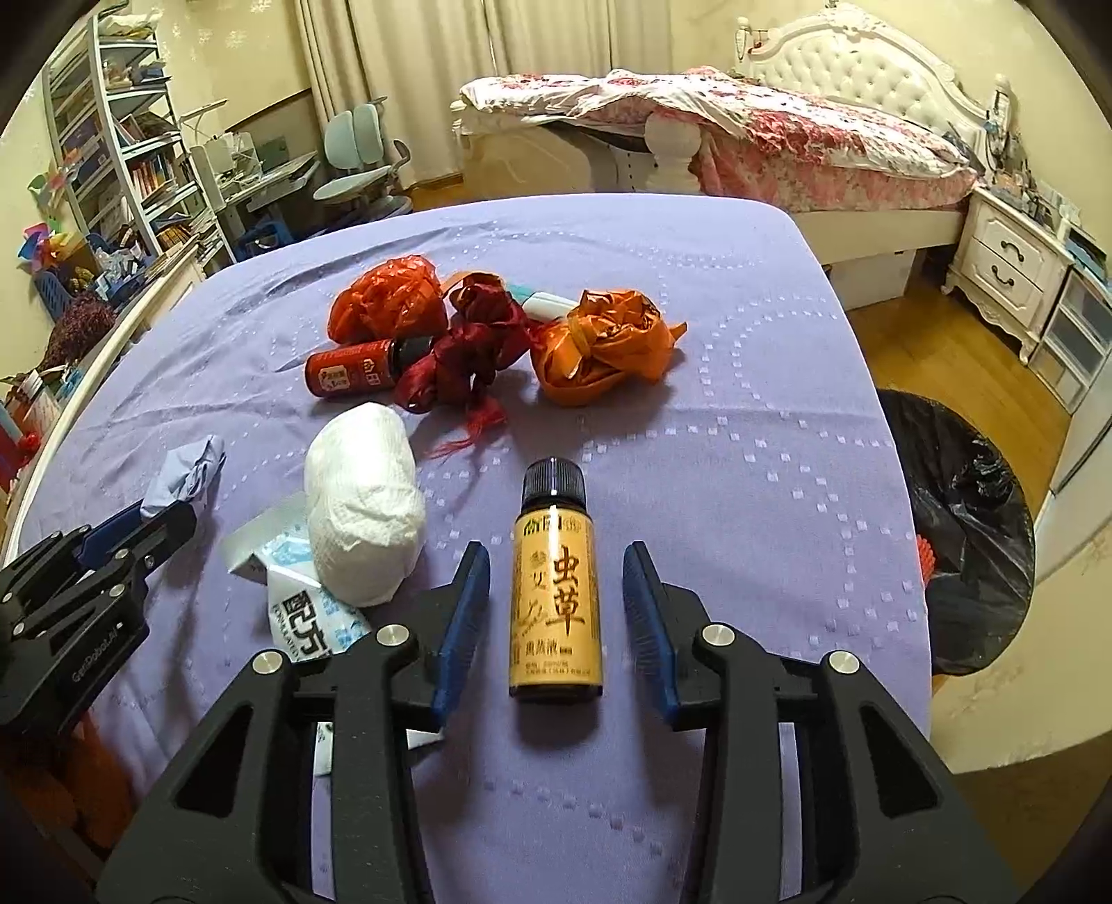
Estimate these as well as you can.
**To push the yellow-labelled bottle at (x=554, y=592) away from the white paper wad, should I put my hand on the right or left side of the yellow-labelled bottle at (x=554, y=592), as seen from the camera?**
left

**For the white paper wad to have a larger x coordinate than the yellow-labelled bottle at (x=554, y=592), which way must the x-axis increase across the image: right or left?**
left

